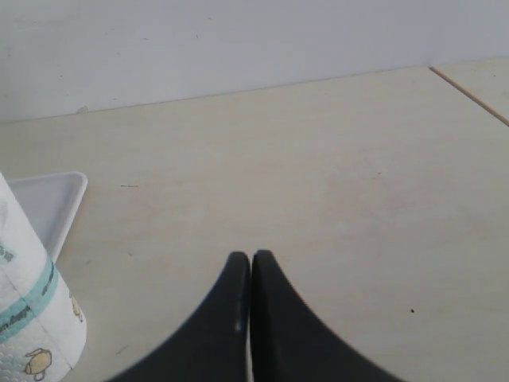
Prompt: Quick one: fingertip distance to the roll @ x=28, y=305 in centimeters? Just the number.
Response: 19.9

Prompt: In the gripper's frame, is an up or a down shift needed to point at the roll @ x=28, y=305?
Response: down

